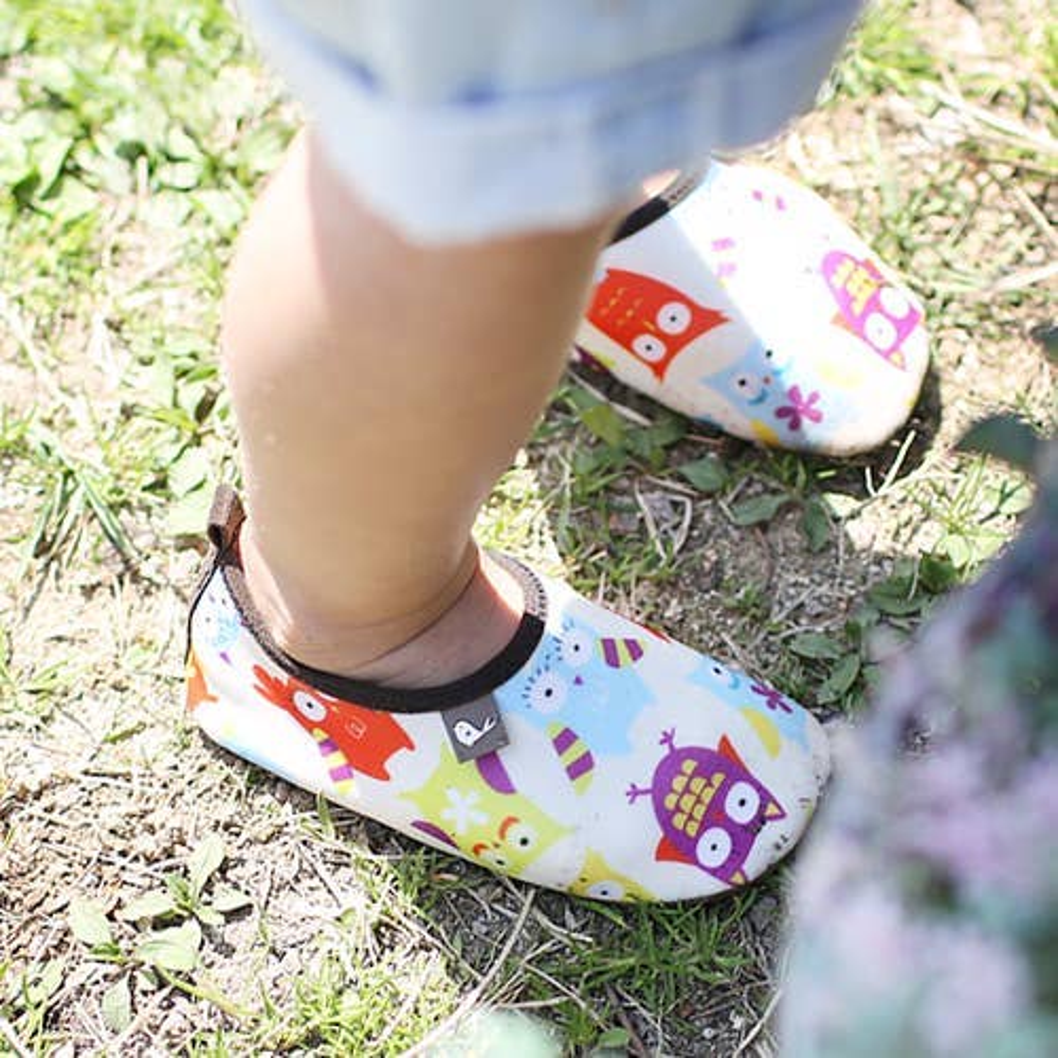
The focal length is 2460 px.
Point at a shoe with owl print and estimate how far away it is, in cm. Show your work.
Location: (530, 741)
Opposite edges: (193, 665), (815, 805)
Size in pixels = √((815 - 193)² + (805 - 665)²) = 638 px
Actual size ≈ 14.0 cm
Depth = focal length × actual size / size in pixels = 2460 × 14.0 / 638 = 54.0 cm
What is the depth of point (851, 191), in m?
0.656
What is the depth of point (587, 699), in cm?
54.1
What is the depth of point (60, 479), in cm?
60.4
